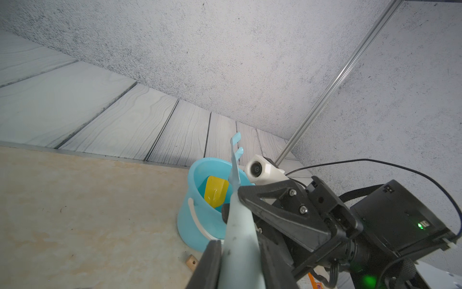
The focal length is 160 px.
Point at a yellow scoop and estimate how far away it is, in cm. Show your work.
Pixel: (215, 191)
Endpoints: (205, 189), (225, 195)
Apparent size = √((225 - 205)² + (195 - 189)²) = 21 px
Real size ≈ 6.3 cm
Depth = focal length · real size / apparent size = 160 · 6.3 / 21 = 48.0 cm
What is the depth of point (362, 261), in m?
0.197
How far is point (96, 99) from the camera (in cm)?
42.3
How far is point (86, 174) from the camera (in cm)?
43.0
